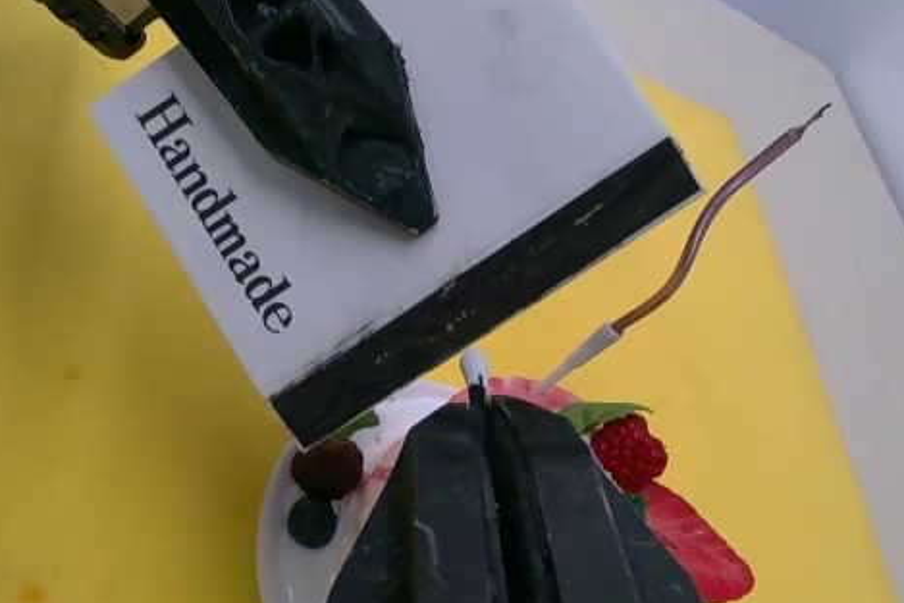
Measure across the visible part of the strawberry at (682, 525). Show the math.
Actual size ≈ 3.3 cm
Opposite edges: (652, 484), (736, 597)
Apparent size = √((736 − 652)² + (597 − 484)²) = 141 px
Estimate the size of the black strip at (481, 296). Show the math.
Actual size ≈ 8.2 cm
Opposite edges: (288, 424), (684, 164)
Apparent size = √((684 − 288)² + (424 − 164)²) = 474 px
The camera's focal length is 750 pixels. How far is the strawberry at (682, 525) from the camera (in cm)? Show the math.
Distance = focal length × actual size ÷ apparent size = 750 × 3.3 ÷ 141 = 17.6 cm
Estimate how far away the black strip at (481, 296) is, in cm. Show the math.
Distance = focal length × actual size ÷ apparent size = 750 × 8.2 ÷ 474 = 13.0 cm
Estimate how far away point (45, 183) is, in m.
0.23
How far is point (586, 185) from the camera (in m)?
0.12
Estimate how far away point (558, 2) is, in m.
0.12
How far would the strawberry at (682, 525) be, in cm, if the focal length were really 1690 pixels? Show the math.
Distance = focal length × actual size ÷ apparent size = 1690 × 3.3 ÷ 141 = 39.6 cm
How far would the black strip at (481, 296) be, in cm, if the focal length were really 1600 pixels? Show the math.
Distance = focal length × actual size ÷ apparent size = 1600 × 8.2 ÷ 474 = 27.7 cm
